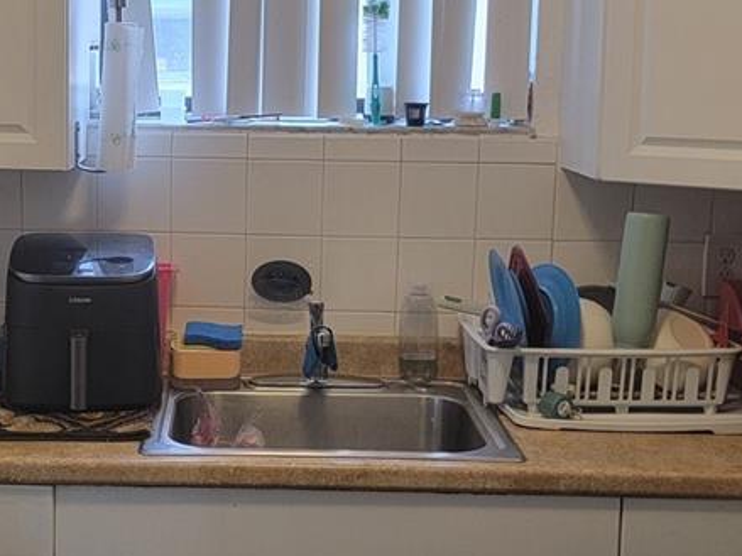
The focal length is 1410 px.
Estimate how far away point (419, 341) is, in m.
2.77
